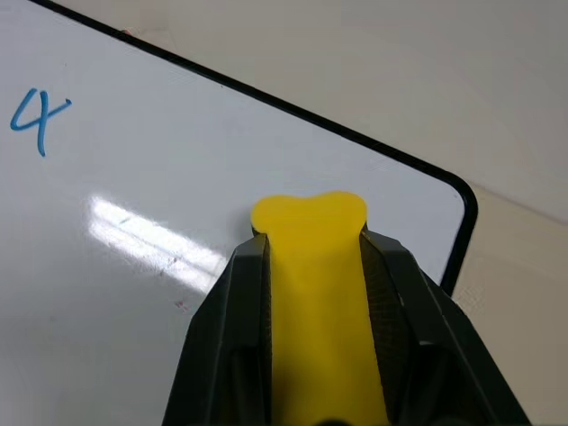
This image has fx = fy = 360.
Kindly provide the distance between the yellow eraser located at 315,295 and point 27,119. Measure in metres. A rough figure will do.
=> About 0.14 m
How much farther from the viewer is point 27,119 than the yellow eraser located at 315,295 in metres? A rough figure will do.
=> About 0.05 m
Say whether point 71,170 is located less than 0.1 m from the camera that shot this. Return a boolean.
=> False
point 10,112 or point 240,337 nearer to camera
=> Point 240,337
Estimate depth: point 130,64. Measure in metres. A rough figure will do.
=> About 0.16 m
Compute the depth of point 284,278 in camera coordinates. Measure in metres. A rough figure will do.
=> About 0.10 m
For this image, determine the depth of point 421,247. Measure in metres. A rough figure will do.
=> About 0.13 m
Let me check the distance from point 130,64 to point 240,337. Measure in metres. A rough figure will do.
=> About 0.14 m
